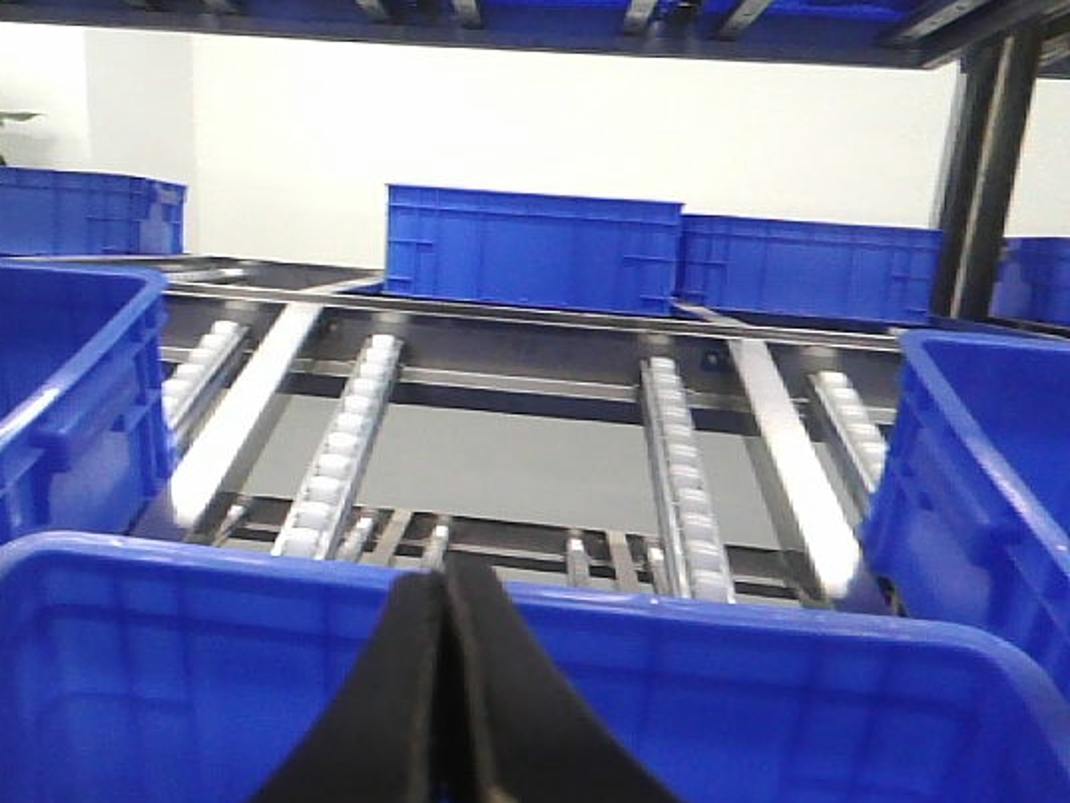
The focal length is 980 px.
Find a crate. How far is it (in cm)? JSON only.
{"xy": [461, 246], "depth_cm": 144.7}
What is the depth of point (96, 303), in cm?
74.6
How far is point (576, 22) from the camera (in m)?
1.957
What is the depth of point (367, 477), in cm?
96.2
